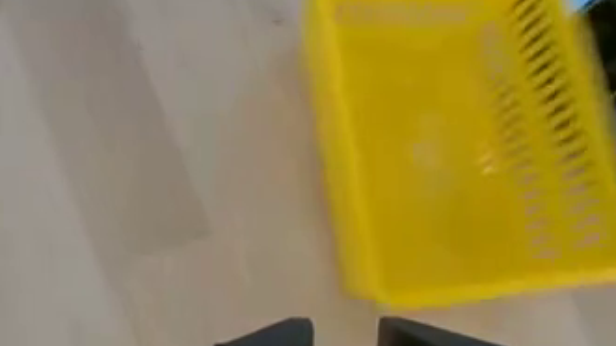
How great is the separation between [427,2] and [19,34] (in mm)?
185

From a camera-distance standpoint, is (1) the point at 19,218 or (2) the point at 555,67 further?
(2) the point at 555,67

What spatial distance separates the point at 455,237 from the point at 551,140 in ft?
0.20

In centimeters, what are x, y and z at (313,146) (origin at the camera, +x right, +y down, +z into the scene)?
(0.2, -1.1, 26.9)

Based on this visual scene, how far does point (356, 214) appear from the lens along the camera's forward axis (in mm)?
219

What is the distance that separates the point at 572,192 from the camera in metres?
0.27

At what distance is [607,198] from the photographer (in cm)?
25.1

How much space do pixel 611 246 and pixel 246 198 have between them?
5.94 inches

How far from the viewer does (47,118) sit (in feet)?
0.77

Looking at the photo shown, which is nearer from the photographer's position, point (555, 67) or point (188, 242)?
point (188, 242)

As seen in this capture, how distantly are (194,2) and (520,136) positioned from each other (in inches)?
6.42

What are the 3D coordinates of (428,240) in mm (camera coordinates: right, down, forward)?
(54, 31, 268)

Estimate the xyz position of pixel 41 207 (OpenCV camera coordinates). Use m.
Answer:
(-0.100, 0.013, 0.223)

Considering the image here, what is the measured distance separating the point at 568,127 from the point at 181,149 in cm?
16.9

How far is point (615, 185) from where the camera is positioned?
0.25 meters

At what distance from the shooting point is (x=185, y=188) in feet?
0.80

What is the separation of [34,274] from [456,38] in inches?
8.97

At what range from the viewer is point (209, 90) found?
26.2 cm

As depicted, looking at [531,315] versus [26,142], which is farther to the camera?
[531,315]

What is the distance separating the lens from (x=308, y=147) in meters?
0.27

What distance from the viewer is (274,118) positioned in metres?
0.27
